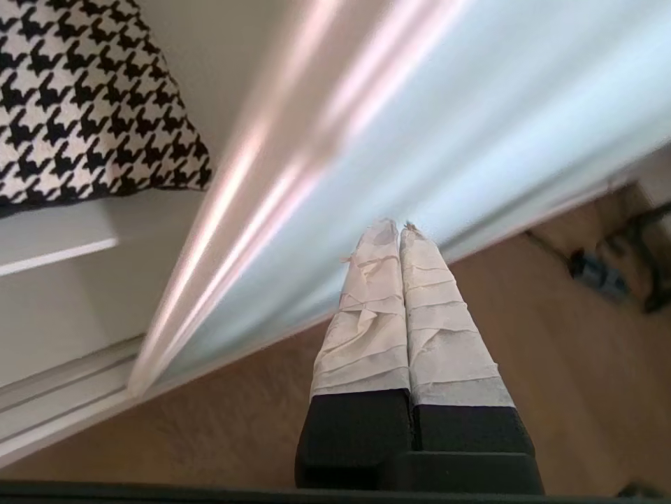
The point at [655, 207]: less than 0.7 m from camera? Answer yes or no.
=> No
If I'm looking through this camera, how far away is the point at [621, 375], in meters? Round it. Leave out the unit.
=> 1.51
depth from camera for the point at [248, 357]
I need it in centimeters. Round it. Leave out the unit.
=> 99
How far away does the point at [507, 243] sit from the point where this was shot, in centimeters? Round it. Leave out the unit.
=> 158
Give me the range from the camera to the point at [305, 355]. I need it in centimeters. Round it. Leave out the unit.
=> 105
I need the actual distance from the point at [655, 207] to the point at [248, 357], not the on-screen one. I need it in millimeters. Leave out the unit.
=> 1698
